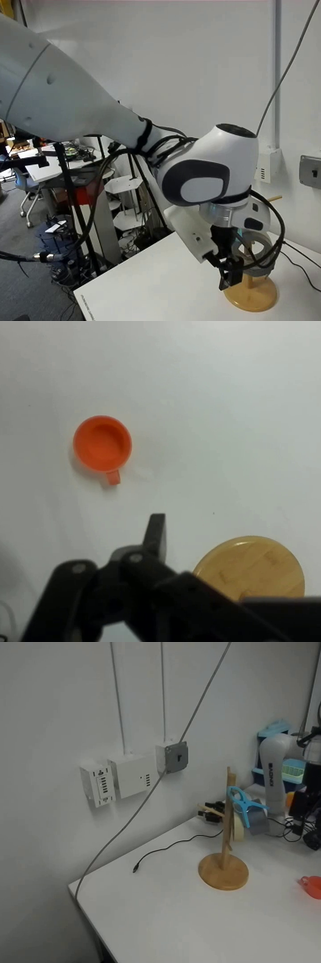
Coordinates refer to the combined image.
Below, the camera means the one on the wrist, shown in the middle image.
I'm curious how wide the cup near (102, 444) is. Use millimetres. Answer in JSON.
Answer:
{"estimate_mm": 62}
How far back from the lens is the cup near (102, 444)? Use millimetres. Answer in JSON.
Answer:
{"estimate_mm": 365}
